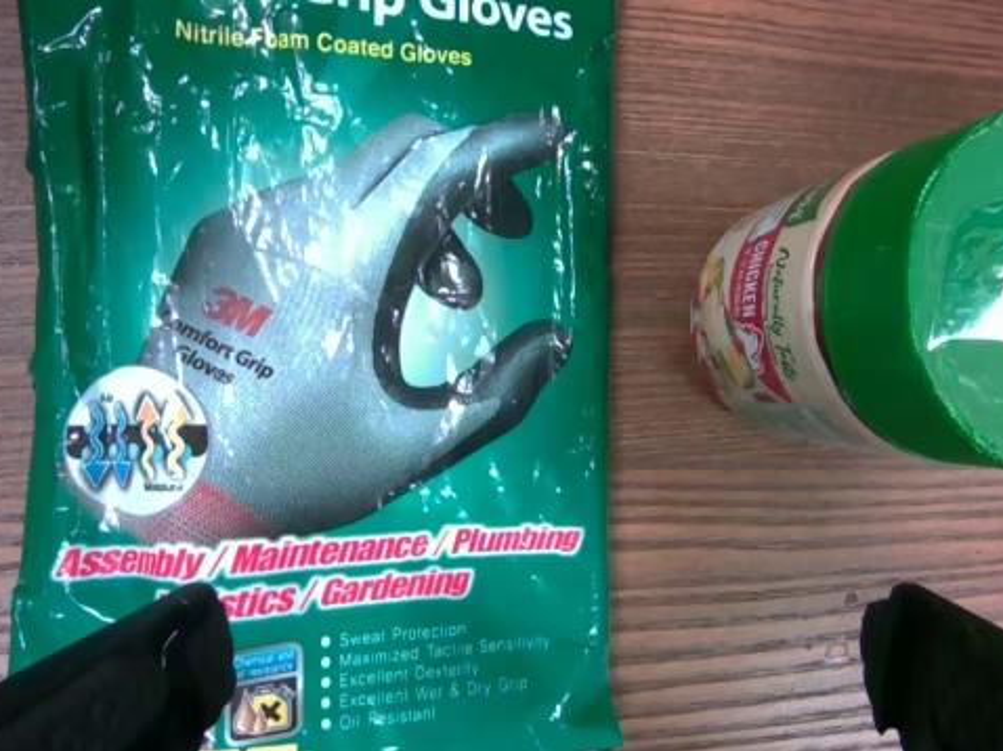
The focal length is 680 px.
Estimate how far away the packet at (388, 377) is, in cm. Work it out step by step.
Physical span ≈ 12.9 cm
Edges: (34, 377), (607, 377)
Span in pixels = 607 − 34 = 573 px
Distance from the camera = focal length × physical span ÷ span in pixels = 680 × 12.9 ÷ 573 = 15.3 cm
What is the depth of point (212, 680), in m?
0.092
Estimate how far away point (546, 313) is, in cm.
16.8
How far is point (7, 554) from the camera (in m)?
0.154
